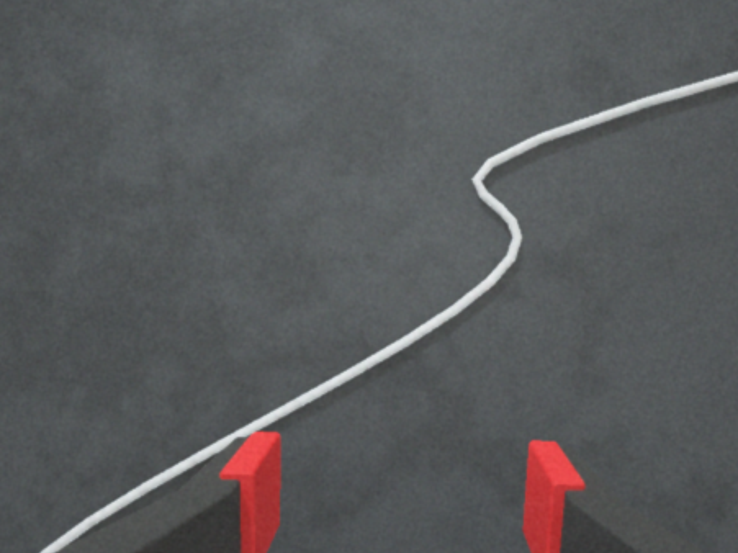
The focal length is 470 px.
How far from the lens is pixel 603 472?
0.168 m

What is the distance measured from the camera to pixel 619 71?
0.614 feet

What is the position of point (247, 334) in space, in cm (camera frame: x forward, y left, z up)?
(19.6, 4.8, -2.4)

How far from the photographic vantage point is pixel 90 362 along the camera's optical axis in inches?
8.05

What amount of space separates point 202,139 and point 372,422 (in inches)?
5.46

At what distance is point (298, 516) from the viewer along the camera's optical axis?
0.184m

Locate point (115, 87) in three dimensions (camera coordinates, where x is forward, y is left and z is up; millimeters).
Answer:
(219, 108, 81)

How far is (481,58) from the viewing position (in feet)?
0.645

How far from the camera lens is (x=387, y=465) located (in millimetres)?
181

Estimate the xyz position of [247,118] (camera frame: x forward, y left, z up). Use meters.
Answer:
(0.208, 0.050, 0.067)

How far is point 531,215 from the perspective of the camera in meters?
0.185

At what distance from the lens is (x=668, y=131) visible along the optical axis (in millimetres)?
181

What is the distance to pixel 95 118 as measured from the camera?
8.61 inches
